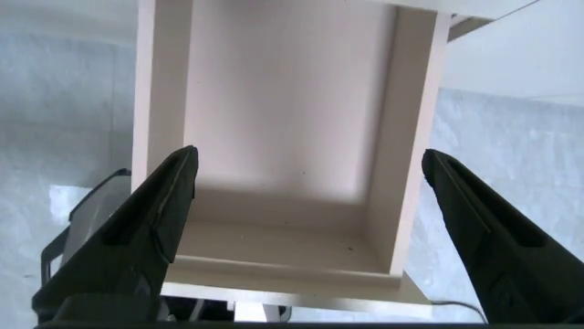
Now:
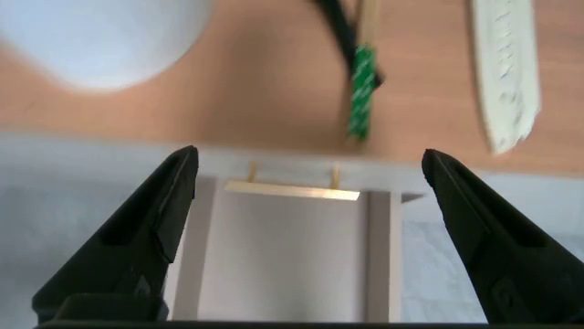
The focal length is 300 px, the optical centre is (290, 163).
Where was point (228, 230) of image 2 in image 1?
[208, 74]
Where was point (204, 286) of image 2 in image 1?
[183, 140]
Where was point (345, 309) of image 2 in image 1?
[345, 169]
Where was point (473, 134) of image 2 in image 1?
out of view
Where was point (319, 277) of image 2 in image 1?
[319, 134]
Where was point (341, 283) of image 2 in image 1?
[344, 142]
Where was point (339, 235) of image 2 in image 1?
[347, 86]
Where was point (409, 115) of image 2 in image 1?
out of view
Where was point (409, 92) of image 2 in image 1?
out of view
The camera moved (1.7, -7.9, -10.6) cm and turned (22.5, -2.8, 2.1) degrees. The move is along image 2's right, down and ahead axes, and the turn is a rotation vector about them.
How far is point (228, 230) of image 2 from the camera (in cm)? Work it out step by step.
Match in image 1: (208, 74)
Lens distortion: small
Corrected for the turn = (208, 74) rotated by (-22.5, 2.8, -2.1) degrees = (225, 197)
Disparity in y = 197 - 230 = -33 px
Pixels from centre = 197 - 163 = 34 px
Depth = (focal length × move down - pixels from centre × move ahead) / disparity = (300 × (-7.9) - 34 × (-10.6)) / (-33) = (-2370 - (-360.4)) / (-33) = -2009.6 / (-33) = 60.9 cm
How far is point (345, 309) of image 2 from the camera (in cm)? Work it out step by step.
Match in image 1: (345, 169)
Lens distortion: small
Corrected for the turn = (345, 169) rotated by (-22.5, 2.8, -2.1) degrees = (369, 292)
Disparity in x = 369 - 345 = 24 px
Pixels from centre = 369 - 290 = 79 px
Depth = (focal length × move right - pixels from centre × move ahead) / disparity = (300 × 1.7 - 79 × (-10.6)) / 24 = (510 - (-837.4)) / 24 = 1347.4 / 24 = 56.1 cm
